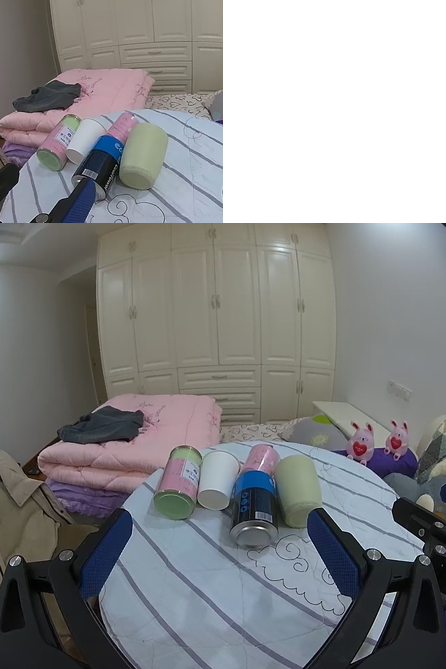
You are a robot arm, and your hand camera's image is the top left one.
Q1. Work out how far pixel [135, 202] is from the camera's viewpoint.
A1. It's 0.27 metres away.

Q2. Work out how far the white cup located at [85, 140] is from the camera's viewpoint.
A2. It's 0.38 metres away.

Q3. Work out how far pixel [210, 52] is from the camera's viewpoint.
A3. It's 1.70 metres away.

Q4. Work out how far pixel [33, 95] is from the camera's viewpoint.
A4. It's 1.24 metres away.

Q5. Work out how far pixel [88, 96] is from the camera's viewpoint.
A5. It's 1.22 metres away.

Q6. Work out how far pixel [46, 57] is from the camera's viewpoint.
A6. It's 3.55 metres away.

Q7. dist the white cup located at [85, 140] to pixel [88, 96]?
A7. I get 0.87 metres.

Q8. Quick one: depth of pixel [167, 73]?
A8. Its depth is about 1.96 metres.

